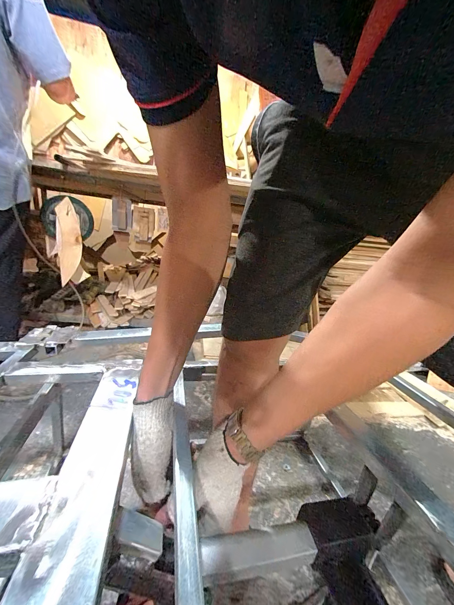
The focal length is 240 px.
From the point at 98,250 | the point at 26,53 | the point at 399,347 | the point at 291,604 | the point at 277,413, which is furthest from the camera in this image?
the point at 98,250

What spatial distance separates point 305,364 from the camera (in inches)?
9.88

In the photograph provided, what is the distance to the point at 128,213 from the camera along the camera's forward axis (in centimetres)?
105.4

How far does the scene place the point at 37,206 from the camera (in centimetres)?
93.9

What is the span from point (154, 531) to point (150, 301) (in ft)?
3.279

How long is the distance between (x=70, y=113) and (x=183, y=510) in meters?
2.482

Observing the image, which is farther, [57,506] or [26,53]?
[26,53]

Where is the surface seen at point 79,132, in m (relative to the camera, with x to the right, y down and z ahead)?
(-1.113, -1.283, 1.847)

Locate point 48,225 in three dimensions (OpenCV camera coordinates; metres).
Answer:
(-0.691, -0.299, 0.947)

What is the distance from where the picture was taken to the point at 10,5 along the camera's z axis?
600mm

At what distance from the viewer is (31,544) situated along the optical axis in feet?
0.610

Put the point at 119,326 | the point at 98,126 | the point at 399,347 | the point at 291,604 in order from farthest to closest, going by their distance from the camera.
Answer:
the point at 98,126 > the point at 119,326 > the point at 291,604 > the point at 399,347

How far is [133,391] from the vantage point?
0.359 m

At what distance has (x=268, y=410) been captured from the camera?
26.5 cm

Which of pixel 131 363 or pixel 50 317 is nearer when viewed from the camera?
pixel 131 363

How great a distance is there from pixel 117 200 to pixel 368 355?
109.8cm

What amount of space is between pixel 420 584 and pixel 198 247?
0.768m

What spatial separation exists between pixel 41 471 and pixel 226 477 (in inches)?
23.40

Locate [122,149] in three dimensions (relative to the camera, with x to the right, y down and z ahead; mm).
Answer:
(-840, -1229, 1960)

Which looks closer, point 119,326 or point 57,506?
point 57,506

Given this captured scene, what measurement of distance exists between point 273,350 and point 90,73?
2.437 meters

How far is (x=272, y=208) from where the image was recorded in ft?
1.118

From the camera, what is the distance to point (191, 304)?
33.8 cm
